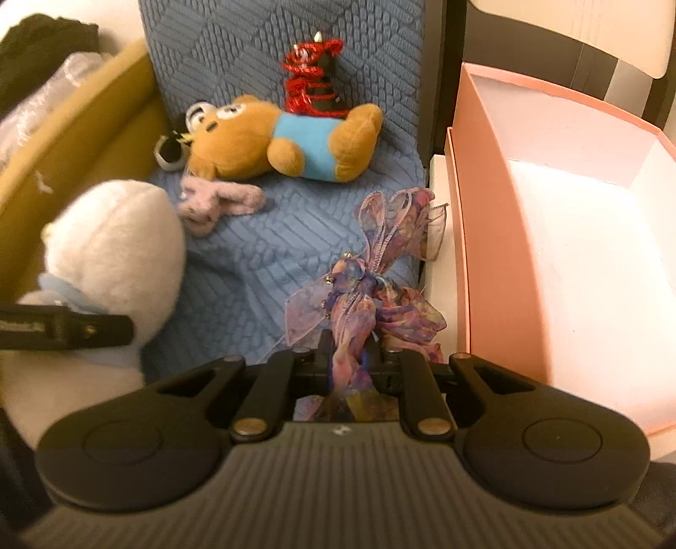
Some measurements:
Query: Camera distance of the spot at x=181, y=65? Use a full sentence.
Result: The spot at x=181, y=65 appears at a camera distance of 29.4 cm.
Query: How far is the spot at x=376, y=62 from the spot at x=283, y=282? Use a full sentence.
Result: As the crow flies, the spot at x=376, y=62 to the spot at x=283, y=282 is 24.3 cm.
Query: Which is the more distant of the spot at x=283, y=282 and the spot at x=407, y=400? Use a full sentence.
Result: In terms of distance to the camera, between the spot at x=283, y=282 and the spot at x=407, y=400 the larger belongs to the spot at x=283, y=282.
Query: depth check: the spot at x=328, y=135 beyond the spot at x=254, y=75?
Result: no
Query: From the camera, how far is the spot at x=429, y=52? Use a full sentence.
Result: The picture puts the spot at x=429, y=52 at a depth of 25.5 cm.
Query: In this picture, how far from the camera is the spot at x=376, y=62? Use a full sentence.
Result: The depth of the spot at x=376, y=62 is 27.4 cm.
Query: Calculate the distance from the spot at x=254, y=75 to the spot at x=429, y=52. Use a full sentence.
Result: The Euclidean distance from the spot at x=254, y=75 to the spot at x=429, y=52 measures 19.9 cm.
